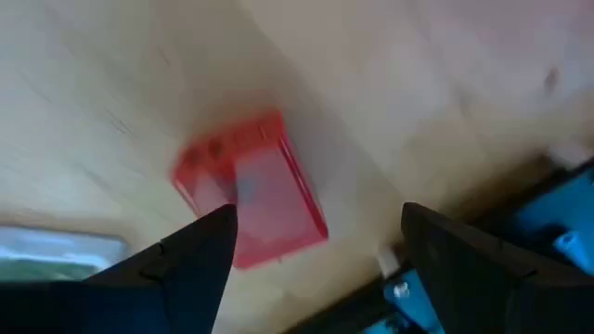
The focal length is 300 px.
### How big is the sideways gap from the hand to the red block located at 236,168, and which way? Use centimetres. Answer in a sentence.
The lateral offset of the red block located at 236,168 from the gripper fingertips is 3 centimetres left.

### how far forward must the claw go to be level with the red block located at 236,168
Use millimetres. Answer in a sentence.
Depth-wise, along the approach, the red block located at 236,168 lies in front of the fingers by 7 millimetres.

